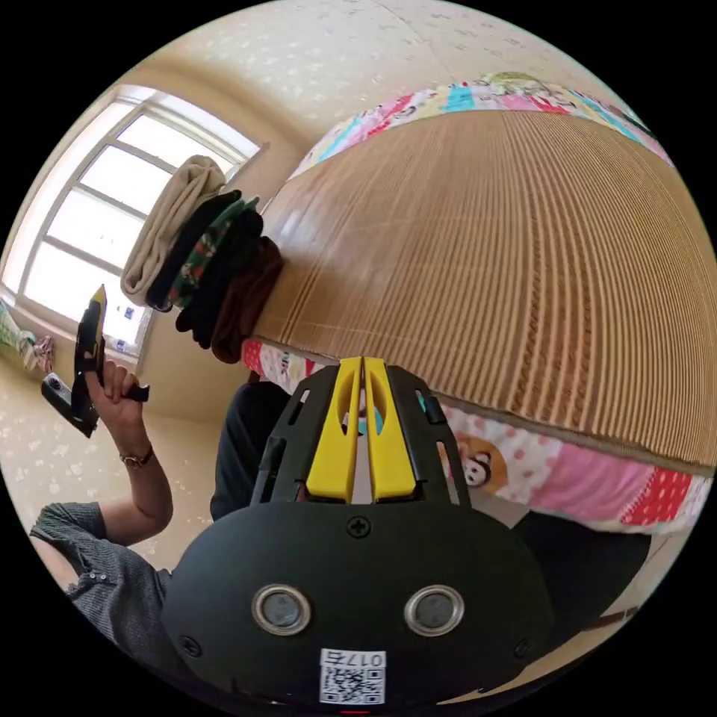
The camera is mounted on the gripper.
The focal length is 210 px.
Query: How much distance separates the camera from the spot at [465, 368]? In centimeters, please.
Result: 17.7
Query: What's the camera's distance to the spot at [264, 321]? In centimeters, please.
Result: 45.8
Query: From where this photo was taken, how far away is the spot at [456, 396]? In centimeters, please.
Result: 17.5
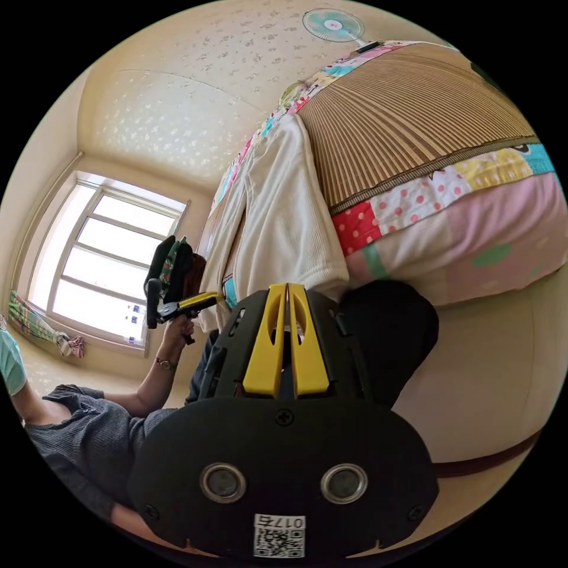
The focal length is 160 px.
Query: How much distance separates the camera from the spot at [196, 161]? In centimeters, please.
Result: 147.6
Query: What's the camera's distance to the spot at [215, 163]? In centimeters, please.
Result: 153.3
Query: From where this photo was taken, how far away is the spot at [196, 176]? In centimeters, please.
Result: 168.8
